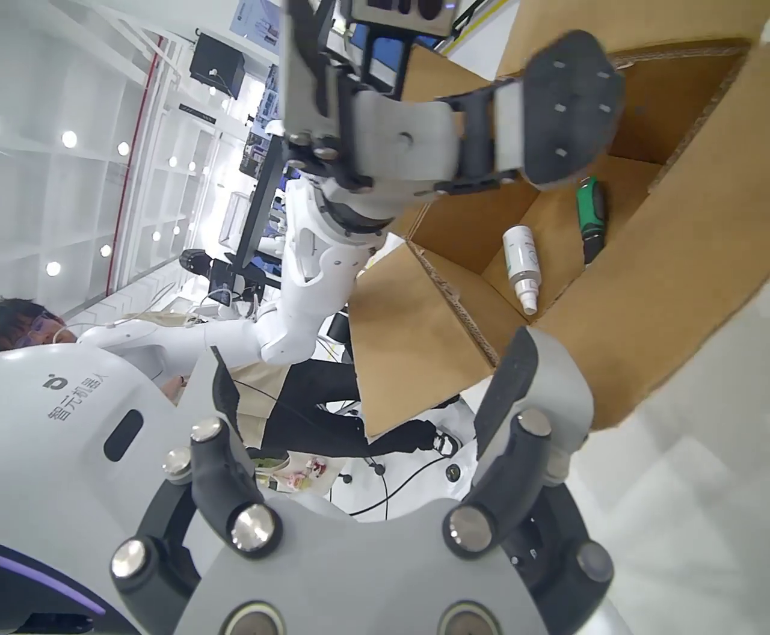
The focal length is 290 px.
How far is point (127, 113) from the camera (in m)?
3.690
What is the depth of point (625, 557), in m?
0.228
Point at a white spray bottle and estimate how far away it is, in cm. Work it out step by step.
Pixel: (521, 264)
Edge pixels: (508, 274), (539, 267)
Span in pixels = √((539 - 508)² + (274 - 267)²) = 32 px
Actual span ≈ 4.2 cm
Depth = focal length × actual span / span in pixels = 290 × 4.2 / 32 = 38.1 cm
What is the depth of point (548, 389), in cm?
7.7
